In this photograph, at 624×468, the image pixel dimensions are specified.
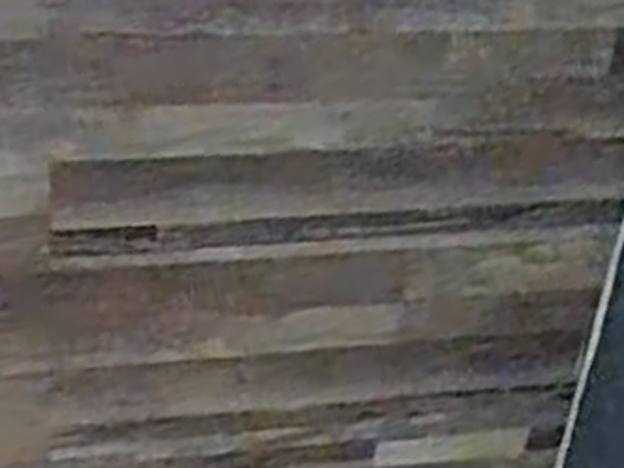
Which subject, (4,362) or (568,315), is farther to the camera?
(568,315)

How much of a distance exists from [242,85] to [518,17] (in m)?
0.335

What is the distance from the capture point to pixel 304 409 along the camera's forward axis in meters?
1.706

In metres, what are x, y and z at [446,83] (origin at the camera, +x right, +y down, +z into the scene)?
(0.163, -0.184, 1.485)

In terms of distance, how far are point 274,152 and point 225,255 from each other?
0.153 m

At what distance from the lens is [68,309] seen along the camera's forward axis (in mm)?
1497

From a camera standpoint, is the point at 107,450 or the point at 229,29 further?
the point at 107,450

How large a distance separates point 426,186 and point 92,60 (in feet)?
1.496

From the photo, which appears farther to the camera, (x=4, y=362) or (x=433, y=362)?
(x=433, y=362)

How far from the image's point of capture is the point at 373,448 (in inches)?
69.77

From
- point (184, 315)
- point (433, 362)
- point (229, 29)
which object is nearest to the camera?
point (229, 29)

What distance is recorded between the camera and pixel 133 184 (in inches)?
57.49

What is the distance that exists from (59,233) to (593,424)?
2.699 feet

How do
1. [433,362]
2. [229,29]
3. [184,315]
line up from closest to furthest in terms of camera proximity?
[229,29] < [184,315] < [433,362]

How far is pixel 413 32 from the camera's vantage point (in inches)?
56.49

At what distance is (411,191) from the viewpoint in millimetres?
1557

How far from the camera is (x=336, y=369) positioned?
1693mm

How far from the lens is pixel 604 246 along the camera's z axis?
1.630 metres

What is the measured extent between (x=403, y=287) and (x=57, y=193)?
48.1 centimetres

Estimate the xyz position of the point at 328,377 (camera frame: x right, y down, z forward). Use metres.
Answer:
(0.022, 0.195, 1.695)

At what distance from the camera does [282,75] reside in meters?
1.443

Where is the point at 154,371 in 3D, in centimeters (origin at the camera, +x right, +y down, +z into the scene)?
(-20.5, 17.7, 159.2)

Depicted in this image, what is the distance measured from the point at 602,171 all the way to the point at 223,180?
0.486 m
